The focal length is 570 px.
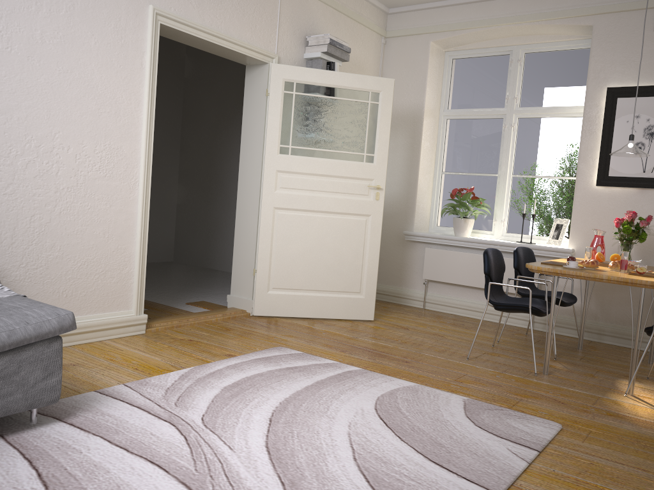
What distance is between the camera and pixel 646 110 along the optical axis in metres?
4.81

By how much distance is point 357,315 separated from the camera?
5.09 m

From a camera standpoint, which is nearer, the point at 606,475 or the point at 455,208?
the point at 606,475

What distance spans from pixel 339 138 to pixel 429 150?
160 cm

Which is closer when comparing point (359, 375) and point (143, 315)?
point (359, 375)

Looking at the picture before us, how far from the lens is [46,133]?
3.35 metres

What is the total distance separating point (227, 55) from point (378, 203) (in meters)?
1.77

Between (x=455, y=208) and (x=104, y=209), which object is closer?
(x=104, y=209)

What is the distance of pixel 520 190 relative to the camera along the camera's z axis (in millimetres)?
5861

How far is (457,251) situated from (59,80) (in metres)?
3.82

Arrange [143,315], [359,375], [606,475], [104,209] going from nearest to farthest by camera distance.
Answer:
[606,475], [359,375], [104,209], [143,315]

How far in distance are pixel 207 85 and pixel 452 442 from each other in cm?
665

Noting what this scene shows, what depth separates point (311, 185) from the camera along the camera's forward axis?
491 cm

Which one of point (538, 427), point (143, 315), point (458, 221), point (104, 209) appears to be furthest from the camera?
point (458, 221)

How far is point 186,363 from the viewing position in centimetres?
345

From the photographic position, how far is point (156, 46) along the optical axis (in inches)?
153

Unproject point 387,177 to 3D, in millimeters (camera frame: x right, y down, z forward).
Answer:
(419, -755, 6285)

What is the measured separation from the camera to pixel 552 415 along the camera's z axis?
10.1 feet

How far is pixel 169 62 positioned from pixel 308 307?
4.80 metres

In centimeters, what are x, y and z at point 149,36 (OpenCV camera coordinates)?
(-135, -142, 382)

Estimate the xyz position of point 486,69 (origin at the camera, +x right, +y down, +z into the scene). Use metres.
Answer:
(1.46, -1.89, 6.05)

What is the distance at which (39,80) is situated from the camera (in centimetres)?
329

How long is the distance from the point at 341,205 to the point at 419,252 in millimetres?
1438
